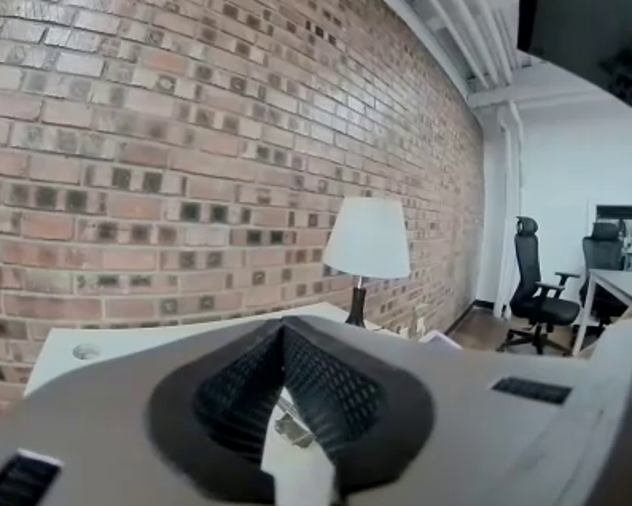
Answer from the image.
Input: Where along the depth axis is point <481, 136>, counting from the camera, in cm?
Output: Its depth is about 240.5 cm.
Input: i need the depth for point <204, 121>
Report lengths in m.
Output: Maybe 0.473 m.
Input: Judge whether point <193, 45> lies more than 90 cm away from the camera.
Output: No
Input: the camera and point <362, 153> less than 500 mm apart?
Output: No
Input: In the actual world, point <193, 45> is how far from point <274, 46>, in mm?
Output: Straight line: 264 mm.
